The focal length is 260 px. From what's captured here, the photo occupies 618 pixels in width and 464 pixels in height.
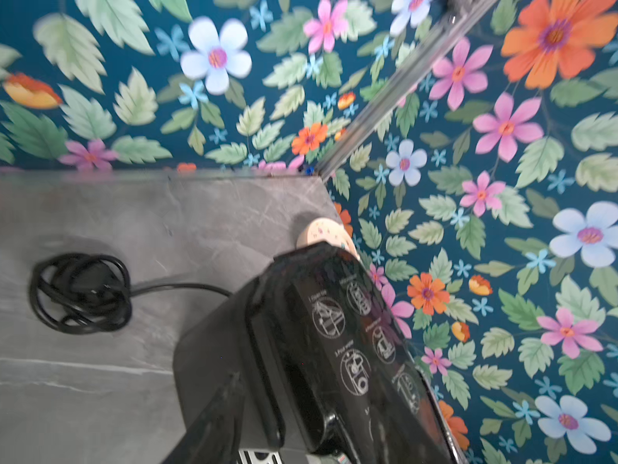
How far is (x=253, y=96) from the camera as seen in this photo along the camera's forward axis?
0.40 metres

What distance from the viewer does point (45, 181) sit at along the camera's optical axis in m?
0.32

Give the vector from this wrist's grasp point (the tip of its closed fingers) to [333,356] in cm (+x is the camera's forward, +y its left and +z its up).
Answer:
(5.5, -1.3, -1.7)

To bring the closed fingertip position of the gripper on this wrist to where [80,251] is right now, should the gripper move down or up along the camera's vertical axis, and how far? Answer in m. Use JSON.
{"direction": "up", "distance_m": 0.030}

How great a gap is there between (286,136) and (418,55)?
10.84 inches

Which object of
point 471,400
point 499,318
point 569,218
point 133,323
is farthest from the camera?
point 471,400

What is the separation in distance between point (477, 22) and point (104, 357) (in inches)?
26.47

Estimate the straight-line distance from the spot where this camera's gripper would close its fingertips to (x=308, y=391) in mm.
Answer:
60

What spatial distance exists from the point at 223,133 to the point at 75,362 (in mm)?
335

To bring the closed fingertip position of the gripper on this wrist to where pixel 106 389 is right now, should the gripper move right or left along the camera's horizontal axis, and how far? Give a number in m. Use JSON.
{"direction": "left", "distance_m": 0.206}

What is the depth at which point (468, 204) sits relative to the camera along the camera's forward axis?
0.48 m

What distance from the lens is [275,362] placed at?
0.522 ft

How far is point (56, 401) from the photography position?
0.790 feet

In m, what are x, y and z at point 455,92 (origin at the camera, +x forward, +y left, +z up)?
(0.462, -0.262, 0.232)

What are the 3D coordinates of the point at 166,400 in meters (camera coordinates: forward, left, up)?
(0.285, 0.157, -0.174)

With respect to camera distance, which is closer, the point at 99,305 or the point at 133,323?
the point at 99,305

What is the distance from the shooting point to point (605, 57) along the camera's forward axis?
334 millimetres

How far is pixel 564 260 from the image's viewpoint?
15.87 inches

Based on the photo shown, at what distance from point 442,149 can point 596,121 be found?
0.652ft

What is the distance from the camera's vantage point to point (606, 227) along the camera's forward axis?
0.36 m

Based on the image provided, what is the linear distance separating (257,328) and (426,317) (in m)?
0.52

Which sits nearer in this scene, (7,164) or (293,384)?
(293,384)

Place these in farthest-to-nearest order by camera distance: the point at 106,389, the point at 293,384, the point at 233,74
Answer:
1. the point at 233,74
2. the point at 106,389
3. the point at 293,384

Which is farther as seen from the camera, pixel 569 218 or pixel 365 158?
pixel 365 158

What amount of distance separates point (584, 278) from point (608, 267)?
30 millimetres

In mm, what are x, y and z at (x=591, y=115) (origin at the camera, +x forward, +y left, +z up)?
(353, -386, 148)

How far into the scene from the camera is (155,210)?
0.38m
